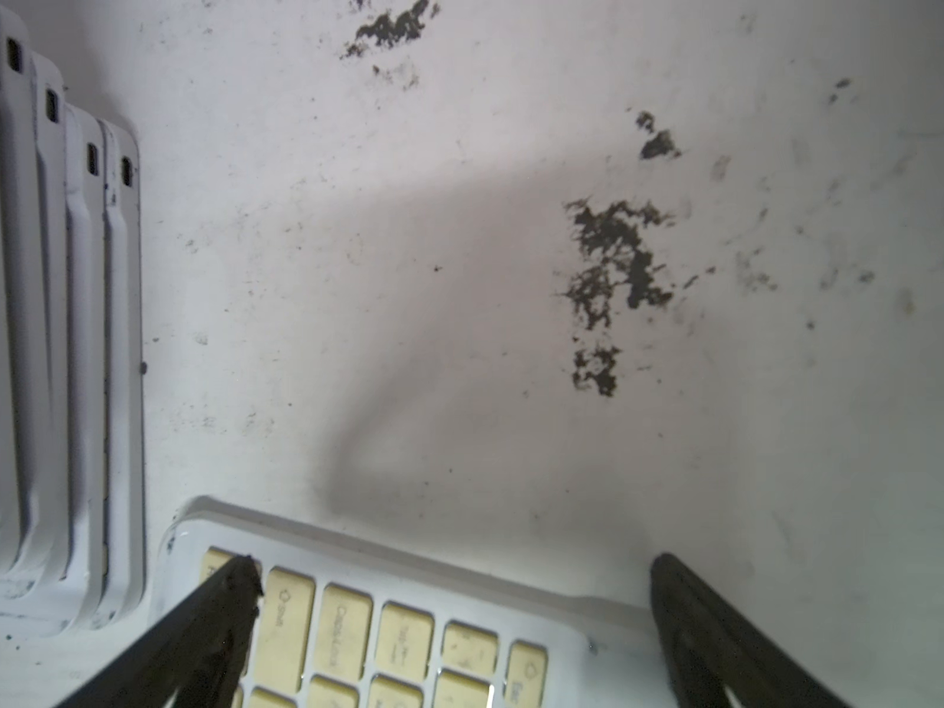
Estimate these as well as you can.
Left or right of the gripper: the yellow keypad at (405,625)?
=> Aligning the TCP with the yellow keypad at (405,625) requires a shift to the left.
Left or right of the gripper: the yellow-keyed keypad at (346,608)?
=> Aligning the TCP with the yellow-keyed keypad at (346,608) requires a shift to the left.
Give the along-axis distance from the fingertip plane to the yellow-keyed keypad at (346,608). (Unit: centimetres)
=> The approach-axis offset between the TCP and the yellow-keyed keypad at (346,608) is 0.7 centimetres.
